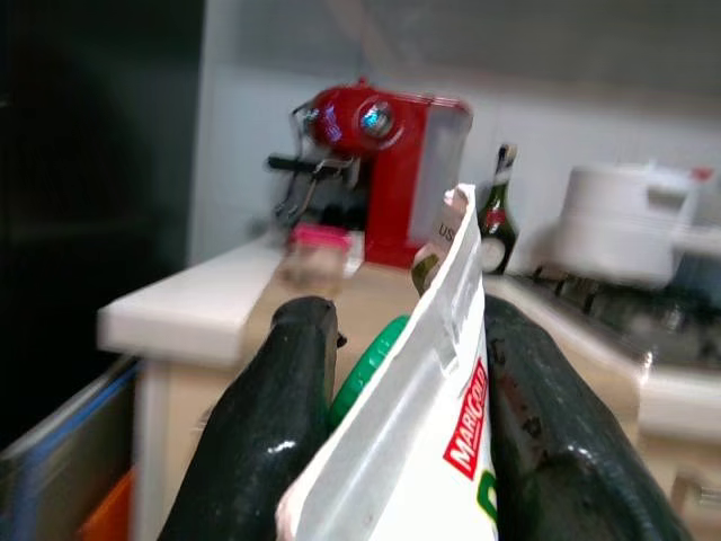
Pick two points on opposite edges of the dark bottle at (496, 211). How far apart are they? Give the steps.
Actual size ≈ 19.1 cm
Edges: (496, 168), (497, 273)
Size in the image = sqrt((497 - 496)^2 + (273 - 168)^2) = 105 px
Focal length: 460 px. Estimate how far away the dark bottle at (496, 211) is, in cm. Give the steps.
Distance = focal length * actual size / size in the image = 460 * 19.1 / 105 = 83.7 cm
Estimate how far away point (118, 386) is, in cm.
41.7
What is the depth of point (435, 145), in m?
0.70
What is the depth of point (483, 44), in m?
0.87
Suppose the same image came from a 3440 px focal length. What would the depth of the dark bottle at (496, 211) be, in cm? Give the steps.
Distance = focal length * actual size / size in the image = 3440 * 19.1 / 105 = 625.8 cm
